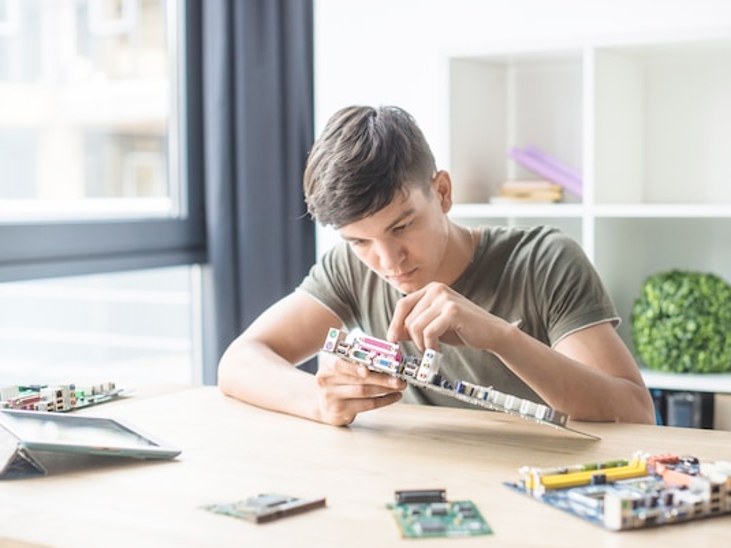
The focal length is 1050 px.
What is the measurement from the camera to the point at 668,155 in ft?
9.25

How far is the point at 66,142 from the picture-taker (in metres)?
2.93

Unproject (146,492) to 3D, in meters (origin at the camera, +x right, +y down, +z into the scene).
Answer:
(-0.25, 0.25, 1.21)

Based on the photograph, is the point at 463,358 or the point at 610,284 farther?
the point at 610,284

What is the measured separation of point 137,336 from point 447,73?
4.18 feet

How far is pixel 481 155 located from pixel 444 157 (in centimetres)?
18

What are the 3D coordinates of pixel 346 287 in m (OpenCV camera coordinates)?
(-0.04, 0.03, 2.02)

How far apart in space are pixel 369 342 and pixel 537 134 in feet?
5.57

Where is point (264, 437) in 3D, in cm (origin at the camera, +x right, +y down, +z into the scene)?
(-14, 23, 148)

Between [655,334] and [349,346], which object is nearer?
[349,346]

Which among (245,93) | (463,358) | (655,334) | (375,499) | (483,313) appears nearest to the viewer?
(375,499)

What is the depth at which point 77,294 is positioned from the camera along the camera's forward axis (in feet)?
9.82

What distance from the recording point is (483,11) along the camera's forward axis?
123 inches

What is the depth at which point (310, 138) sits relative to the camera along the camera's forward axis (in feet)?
10.9

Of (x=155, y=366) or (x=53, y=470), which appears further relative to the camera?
(x=155, y=366)

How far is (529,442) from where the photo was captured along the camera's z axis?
1424mm

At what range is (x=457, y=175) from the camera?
2.79 metres

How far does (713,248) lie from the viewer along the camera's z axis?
2760 millimetres

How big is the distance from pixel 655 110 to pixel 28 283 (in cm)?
172

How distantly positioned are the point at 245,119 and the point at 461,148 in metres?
0.71

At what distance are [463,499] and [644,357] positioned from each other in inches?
61.6

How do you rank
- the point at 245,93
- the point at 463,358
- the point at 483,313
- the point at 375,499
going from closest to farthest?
the point at 375,499
the point at 483,313
the point at 463,358
the point at 245,93

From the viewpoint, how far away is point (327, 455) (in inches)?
54.0
